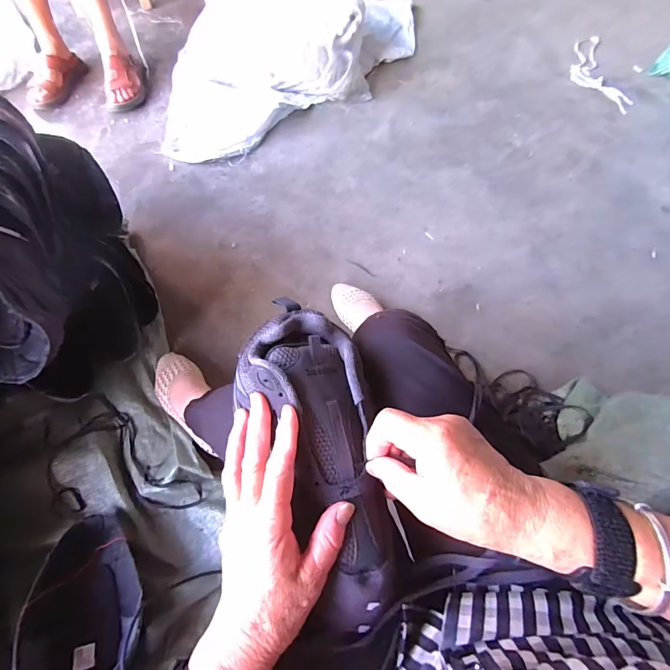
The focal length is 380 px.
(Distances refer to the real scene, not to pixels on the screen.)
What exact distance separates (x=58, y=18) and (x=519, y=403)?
2.003m

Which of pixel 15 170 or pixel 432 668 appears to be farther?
pixel 15 170

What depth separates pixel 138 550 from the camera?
641mm

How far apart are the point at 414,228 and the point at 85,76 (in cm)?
119.0

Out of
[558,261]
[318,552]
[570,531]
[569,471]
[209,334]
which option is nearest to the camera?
[570,531]

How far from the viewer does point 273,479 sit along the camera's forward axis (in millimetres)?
282

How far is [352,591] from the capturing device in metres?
0.286

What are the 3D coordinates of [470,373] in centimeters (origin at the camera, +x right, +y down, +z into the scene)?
(27.8, 7.7, 82.4)

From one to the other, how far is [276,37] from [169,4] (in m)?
0.724

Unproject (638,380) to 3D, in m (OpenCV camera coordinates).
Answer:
(0.648, 0.095, 0.878)

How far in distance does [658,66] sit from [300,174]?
135.3cm

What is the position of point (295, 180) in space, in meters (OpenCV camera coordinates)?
(-0.112, -0.424, 1.014)

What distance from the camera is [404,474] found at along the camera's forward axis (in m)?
0.288

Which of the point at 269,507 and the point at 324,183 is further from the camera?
the point at 324,183

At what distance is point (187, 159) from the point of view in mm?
1028

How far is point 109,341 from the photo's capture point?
75.2cm

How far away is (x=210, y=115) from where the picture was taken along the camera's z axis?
1092mm

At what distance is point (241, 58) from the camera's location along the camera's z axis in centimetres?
113.9

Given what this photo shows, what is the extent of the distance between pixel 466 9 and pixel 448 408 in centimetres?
186.9

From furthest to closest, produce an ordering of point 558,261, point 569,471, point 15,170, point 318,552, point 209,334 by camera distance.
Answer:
1. point 558,261
2. point 209,334
3. point 569,471
4. point 15,170
5. point 318,552

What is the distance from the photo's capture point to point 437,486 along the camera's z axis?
0.887ft

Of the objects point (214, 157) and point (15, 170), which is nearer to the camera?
point (15, 170)

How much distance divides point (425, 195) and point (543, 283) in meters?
0.370
